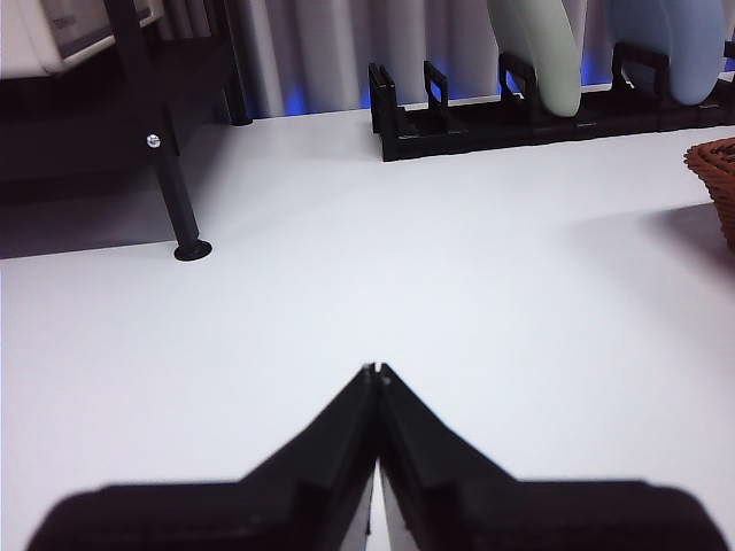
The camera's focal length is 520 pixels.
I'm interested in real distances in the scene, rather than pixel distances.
**Say how far the spot at <67, 40> is from the spot at <644, 133>.**
55.5 cm

**How far away from the viewer does the spot at <49, 331> sit?**
33.6 cm

**in the picture how much farther away the spot at <530, 64> is than the spot at <213, 246>**
11.7 cm

**Next, the distance between the spot at <552, 85> and the spot at <49, 331>.**
48.9 cm

**depth of the spot at <493, 200>**
45.8 cm

**Between the spot at <67, 40> and the spot at <644, 133>, which is nearer the lens?**
The spot at <67, 40>

